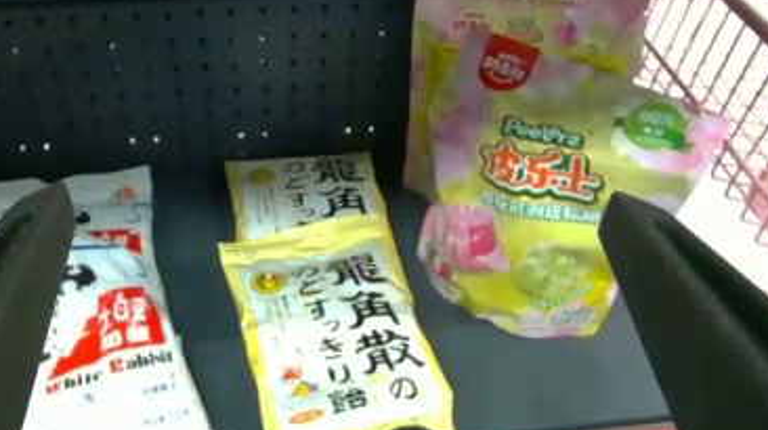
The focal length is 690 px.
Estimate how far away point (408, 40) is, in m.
0.557
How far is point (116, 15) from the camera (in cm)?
51.5
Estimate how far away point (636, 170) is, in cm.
40.4
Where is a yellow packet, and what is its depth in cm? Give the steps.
Location: (349, 380)
Endpoints: (251, 359), (415, 321)
Size in pixels = sqrt((415 - 251)^2 + (359 - 321)^2) = 168 px
Real size: about 11.7 cm
Depth = focal length * real size / size in pixels = 690 * 11.7 / 168 = 48.1 cm
